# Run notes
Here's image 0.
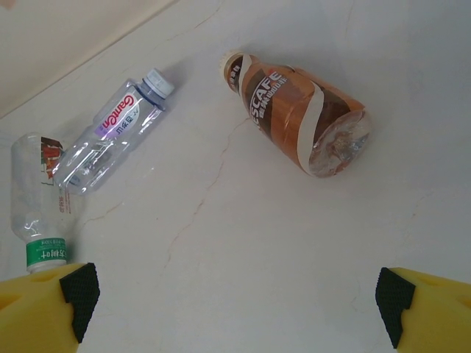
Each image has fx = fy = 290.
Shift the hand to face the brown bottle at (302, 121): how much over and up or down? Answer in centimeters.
right 4.2, then up 2.0
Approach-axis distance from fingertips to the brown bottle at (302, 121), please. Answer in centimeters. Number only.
11.5
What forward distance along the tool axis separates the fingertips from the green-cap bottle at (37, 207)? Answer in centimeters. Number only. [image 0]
22.4
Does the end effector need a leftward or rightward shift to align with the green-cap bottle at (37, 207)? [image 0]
left
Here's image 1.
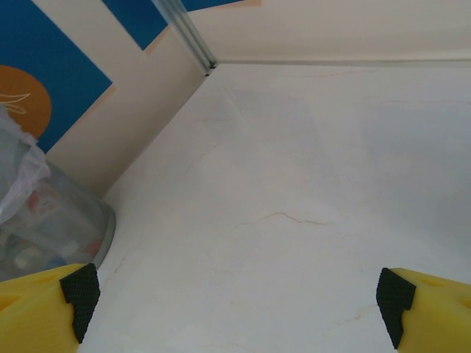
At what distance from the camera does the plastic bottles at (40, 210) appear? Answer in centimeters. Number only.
43.3
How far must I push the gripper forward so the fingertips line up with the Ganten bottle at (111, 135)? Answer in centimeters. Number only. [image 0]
23.9
